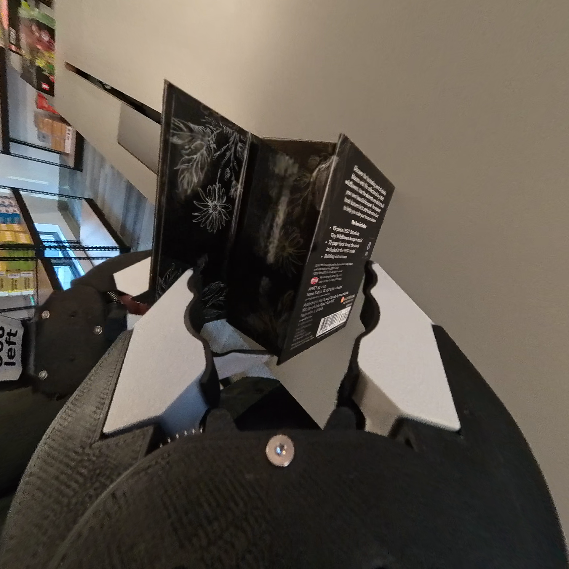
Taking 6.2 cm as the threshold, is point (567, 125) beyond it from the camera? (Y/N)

Y

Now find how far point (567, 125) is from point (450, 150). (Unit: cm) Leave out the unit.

6

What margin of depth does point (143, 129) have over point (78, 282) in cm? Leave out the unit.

35

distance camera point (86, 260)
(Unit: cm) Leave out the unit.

284

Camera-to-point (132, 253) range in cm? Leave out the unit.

18

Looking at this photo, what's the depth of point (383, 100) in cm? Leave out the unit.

20

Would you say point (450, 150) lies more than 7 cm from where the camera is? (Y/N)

Y

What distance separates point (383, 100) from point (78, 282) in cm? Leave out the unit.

28

